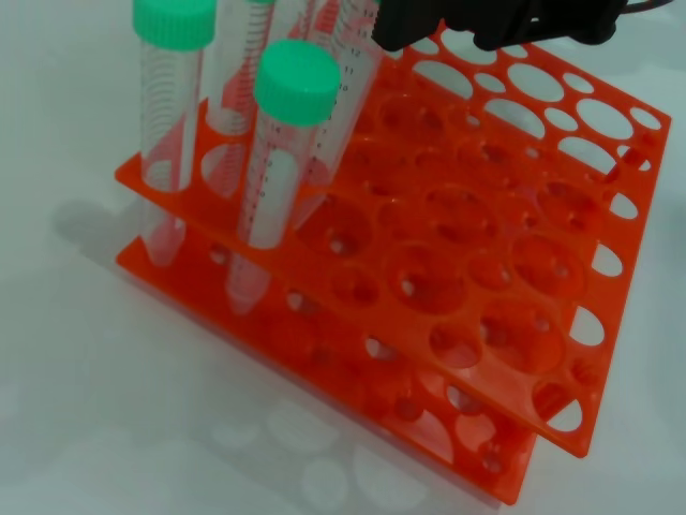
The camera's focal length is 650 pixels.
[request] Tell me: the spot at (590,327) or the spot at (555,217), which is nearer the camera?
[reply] spot at (555,217)
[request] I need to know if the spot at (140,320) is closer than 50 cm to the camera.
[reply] Yes
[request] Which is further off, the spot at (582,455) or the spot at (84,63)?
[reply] spot at (84,63)
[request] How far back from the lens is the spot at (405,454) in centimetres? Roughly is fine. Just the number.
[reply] 22
